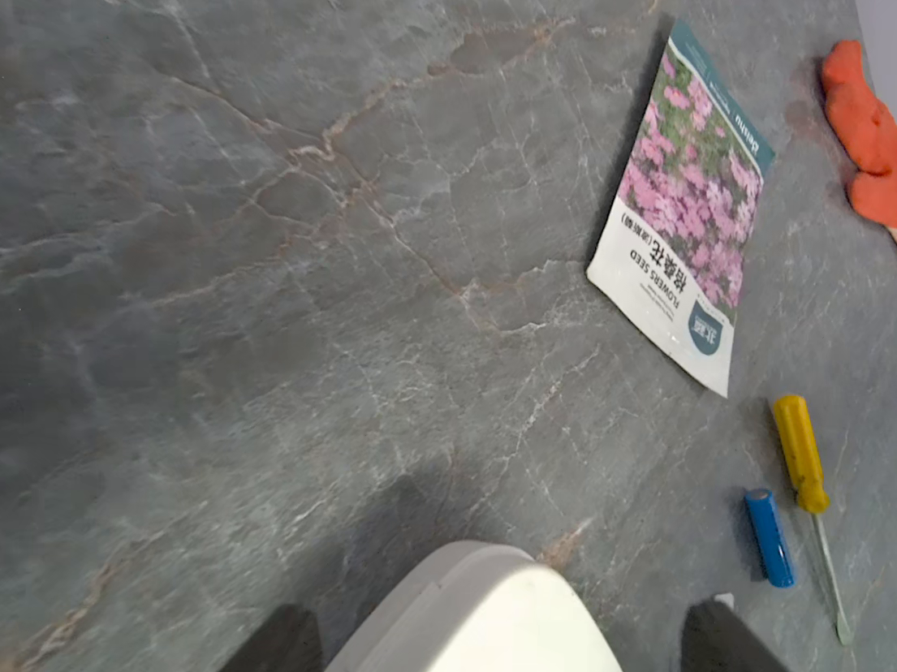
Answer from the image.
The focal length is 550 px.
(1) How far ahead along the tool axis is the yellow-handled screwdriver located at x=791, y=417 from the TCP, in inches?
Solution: Something like 7.8 inches.
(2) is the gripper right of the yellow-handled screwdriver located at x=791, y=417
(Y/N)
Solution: N.
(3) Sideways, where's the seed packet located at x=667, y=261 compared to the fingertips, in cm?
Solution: Something like 8.6 centimetres to the right.
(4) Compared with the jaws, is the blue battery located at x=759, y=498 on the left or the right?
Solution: For the blue battery located at x=759, y=498, it's right.
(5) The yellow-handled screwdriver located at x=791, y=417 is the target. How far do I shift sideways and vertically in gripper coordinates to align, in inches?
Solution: You'd move 6.8 inches to the right and 4.0 inches down.
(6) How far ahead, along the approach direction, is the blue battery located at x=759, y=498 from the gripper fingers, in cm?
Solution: About 15.8 centimetres, forward only.
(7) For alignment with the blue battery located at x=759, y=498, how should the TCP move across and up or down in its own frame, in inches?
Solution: The in-plane displacement from the gripper axis to the blue battery located at x=759, y=498 amounts to 5.6 inches to the right and 4.8 inches down.
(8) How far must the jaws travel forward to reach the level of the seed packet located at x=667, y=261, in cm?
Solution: About 19.1 centimetres.
